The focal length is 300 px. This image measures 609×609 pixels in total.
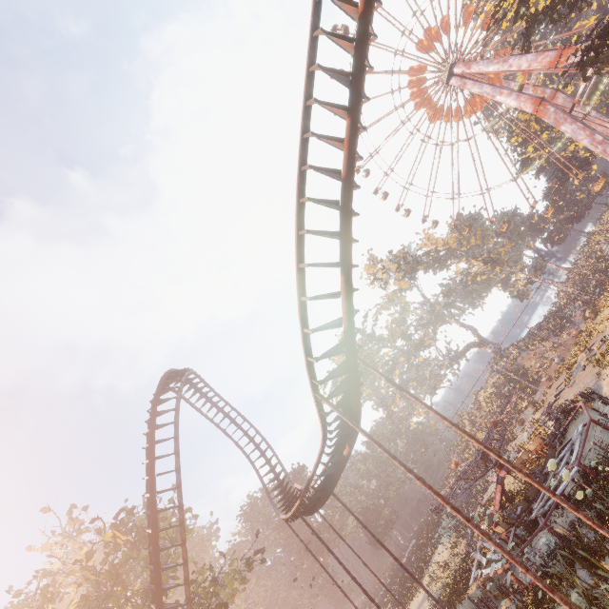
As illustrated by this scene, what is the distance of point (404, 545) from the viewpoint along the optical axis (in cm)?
5575

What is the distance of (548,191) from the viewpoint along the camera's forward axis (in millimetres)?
53625

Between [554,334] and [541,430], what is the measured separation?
2889 centimetres

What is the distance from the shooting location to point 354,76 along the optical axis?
28.4 feet

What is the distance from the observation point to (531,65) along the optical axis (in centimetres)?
3294

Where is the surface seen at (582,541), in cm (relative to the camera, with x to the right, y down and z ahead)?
(1032, 880, 1129)

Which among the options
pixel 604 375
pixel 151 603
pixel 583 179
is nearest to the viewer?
pixel 151 603

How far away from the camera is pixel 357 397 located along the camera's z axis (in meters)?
10.7

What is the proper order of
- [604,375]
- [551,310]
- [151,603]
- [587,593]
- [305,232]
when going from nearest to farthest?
[305,232], [587,593], [151,603], [604,375], [551,310]

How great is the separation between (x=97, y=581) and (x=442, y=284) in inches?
2987

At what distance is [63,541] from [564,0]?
177 feet

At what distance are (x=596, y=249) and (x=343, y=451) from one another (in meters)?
66.2

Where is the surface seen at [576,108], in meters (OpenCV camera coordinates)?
(32.34, -23.28, 36.25)

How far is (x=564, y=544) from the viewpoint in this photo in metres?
12.5

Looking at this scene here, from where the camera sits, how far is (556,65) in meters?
31.5

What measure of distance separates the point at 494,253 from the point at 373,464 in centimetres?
5475

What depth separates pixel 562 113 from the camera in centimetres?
3288

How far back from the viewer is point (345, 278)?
889cm

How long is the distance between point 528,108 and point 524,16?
13971mm

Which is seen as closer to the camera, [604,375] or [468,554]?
[604,375]

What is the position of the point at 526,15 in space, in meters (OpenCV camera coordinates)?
(16.71, -21.73, 22.91)

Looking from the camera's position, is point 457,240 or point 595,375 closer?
point 595,375

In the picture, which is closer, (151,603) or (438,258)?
(151,603)
